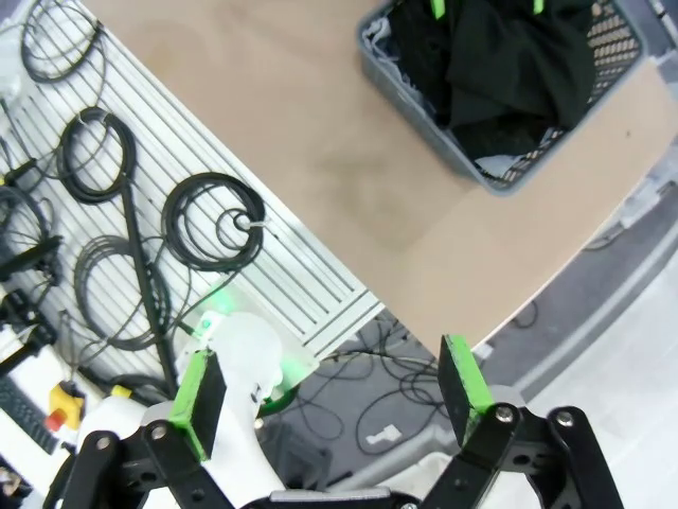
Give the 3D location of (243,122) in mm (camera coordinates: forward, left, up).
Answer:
(454, 122, 181)

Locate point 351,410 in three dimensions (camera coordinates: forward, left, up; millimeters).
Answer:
(1593, -49, -623)

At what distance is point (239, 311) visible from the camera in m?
0.667

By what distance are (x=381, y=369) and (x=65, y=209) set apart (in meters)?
1.274

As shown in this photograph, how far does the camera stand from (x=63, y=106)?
56.7 centimetres

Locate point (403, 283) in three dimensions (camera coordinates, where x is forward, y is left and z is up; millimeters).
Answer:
(508, -84, -23)

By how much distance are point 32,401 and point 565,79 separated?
114.9cm

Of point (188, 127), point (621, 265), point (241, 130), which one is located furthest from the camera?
point (621, 265)

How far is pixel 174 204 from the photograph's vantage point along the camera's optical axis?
610 mm

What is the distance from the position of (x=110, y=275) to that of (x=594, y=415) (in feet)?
5.243

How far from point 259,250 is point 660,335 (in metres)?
1.535

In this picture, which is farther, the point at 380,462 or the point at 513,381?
the point at 380,462

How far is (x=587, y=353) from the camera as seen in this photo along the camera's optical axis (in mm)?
1415

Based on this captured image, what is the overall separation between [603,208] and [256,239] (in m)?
0.549

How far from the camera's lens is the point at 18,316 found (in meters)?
0.610

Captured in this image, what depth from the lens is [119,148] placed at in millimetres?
595

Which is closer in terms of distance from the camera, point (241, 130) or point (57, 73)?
point (241, 130)

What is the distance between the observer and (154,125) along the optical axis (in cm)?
58.7

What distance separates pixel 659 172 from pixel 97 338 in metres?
2.033

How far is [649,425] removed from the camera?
3.043ft

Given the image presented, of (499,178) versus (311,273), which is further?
(311,273)

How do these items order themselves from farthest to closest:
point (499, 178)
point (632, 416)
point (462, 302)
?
1. point (632, 416)
2. point (462, 302)
3. point (499, 178)

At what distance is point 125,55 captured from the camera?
0.548 meters
